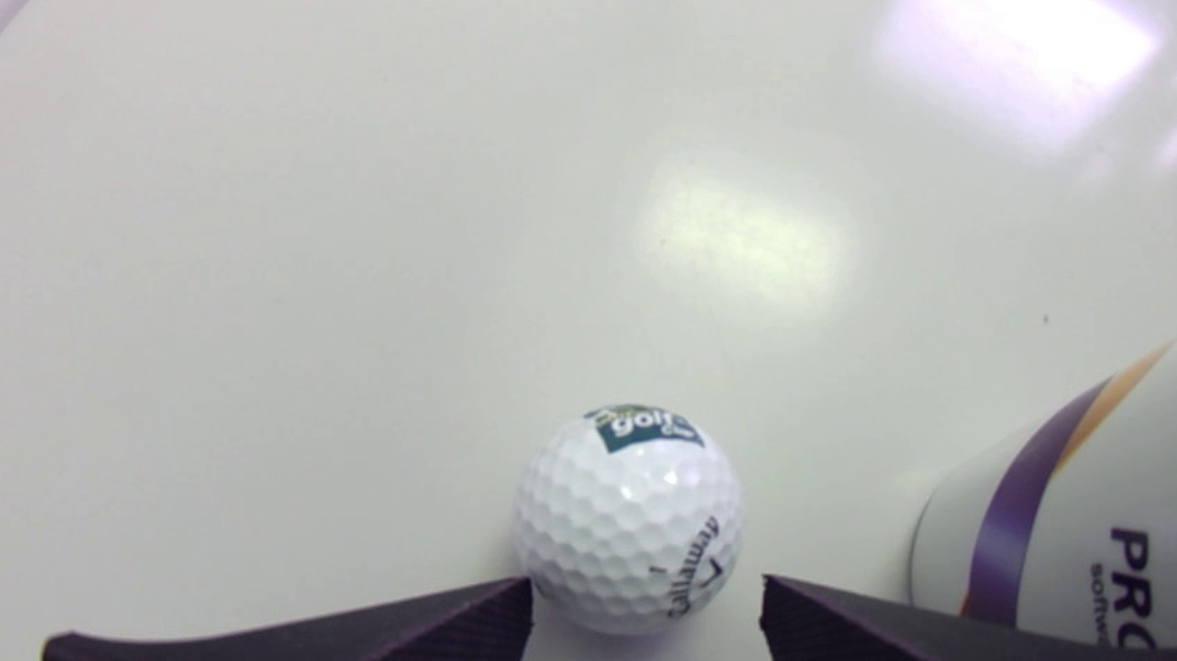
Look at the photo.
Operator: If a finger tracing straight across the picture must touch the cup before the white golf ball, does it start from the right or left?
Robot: right
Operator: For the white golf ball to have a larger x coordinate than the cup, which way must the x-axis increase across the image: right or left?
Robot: left
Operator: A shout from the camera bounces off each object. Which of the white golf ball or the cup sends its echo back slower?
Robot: the white golf ball
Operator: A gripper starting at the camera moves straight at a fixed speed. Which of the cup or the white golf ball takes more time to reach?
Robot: the white golf ball
